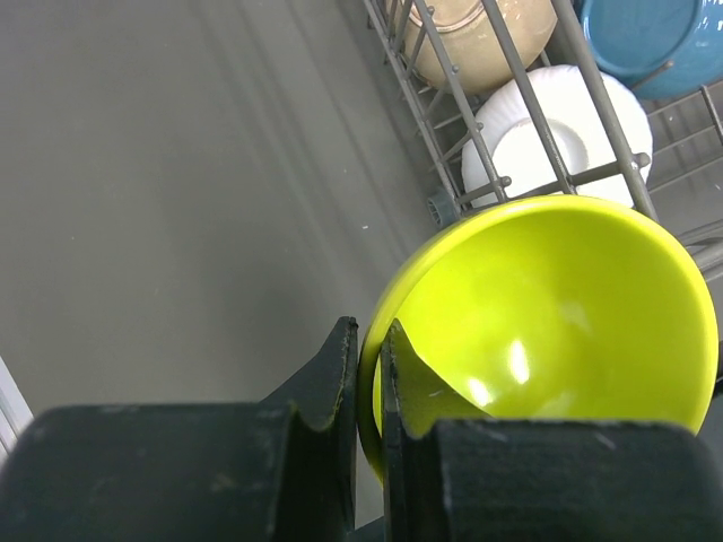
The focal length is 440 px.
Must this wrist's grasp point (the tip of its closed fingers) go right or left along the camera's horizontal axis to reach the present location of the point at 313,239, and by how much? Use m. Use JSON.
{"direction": "left", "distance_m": 0.045}

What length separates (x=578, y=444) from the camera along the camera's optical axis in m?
0.032

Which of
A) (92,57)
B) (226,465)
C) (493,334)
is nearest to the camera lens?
(226,465)

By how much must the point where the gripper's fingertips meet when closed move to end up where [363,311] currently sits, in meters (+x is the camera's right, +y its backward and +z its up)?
(-0.004, -0.219, -0.014)

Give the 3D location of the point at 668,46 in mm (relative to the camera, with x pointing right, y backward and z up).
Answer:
(179, -260, 134)

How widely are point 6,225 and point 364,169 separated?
0.295m

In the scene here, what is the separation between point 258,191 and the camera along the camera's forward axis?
0.361 metres

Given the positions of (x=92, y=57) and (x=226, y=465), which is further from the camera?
(x=92, y=57)

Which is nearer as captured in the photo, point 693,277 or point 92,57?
point 693,277

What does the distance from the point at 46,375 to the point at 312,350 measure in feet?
0.721

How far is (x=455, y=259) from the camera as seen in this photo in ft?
0.534

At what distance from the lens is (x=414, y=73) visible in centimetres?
35.8

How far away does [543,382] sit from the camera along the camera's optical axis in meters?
0.173

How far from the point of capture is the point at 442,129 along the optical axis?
1.191ft

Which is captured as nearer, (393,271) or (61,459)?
(61,459)

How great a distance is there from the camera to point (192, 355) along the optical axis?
1.193 feet

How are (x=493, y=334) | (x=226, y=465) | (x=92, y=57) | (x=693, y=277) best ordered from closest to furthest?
(x=226, y=465) → (x=693, y=277) → (x=493, y=334) → (x=92, y=57)

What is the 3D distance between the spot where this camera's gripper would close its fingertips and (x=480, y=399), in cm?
5.9

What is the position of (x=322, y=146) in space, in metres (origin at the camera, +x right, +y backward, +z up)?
(-0.037, -0.362, 0.103)

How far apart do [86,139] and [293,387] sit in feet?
1.197

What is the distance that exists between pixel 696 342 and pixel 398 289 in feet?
0.320

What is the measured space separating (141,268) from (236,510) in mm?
374

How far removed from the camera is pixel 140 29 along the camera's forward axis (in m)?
0.352

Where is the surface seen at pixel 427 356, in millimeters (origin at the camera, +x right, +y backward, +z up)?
(23, -170, -33)

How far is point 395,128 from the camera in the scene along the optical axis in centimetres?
36.3

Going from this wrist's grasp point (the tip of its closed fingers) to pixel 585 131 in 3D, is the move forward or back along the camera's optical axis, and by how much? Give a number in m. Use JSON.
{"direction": "forward", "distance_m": 0.091}

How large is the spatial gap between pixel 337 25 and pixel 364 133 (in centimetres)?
9.1
